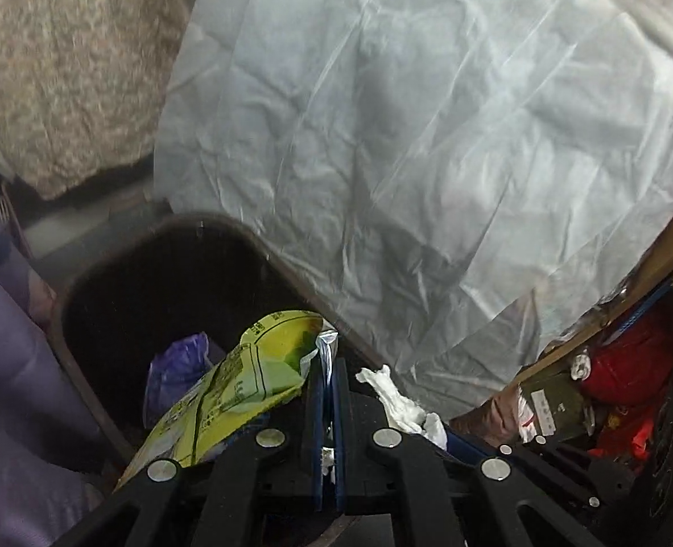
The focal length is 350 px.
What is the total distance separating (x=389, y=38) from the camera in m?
0.332

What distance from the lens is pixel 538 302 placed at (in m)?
0.350

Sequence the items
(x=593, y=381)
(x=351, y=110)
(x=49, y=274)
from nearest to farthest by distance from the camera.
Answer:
(x=351, y=110) → (x=593, y=381) → (x=49, y=274)

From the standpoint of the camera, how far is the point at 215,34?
0.447m

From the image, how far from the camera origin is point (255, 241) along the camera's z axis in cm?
32.0

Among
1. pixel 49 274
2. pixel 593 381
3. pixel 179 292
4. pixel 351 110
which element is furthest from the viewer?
pixel 49 274

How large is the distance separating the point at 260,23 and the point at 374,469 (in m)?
0.527

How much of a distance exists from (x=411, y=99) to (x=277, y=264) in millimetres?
233

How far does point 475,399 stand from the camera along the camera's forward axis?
48.3 cm

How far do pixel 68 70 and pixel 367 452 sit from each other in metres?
0.731

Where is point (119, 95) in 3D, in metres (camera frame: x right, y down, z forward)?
(-0.436, -0.365, 0.540)

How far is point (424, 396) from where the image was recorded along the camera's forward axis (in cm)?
53.5

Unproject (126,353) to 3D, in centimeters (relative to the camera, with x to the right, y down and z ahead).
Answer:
(-23.6, 8.9, 33.5)

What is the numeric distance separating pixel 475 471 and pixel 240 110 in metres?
0.554

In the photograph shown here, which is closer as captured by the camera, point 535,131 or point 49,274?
point 535,131

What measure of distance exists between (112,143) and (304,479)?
78.3cm

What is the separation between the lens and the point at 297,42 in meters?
0.394

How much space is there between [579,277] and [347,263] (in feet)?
1.068

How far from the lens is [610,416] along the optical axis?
469 mm

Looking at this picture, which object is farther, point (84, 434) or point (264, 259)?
point (264, 259)

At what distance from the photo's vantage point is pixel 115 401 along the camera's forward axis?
31.2cm

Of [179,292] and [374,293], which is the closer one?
[179,292]

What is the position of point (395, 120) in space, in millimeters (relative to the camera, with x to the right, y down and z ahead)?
(69, -175, 372)
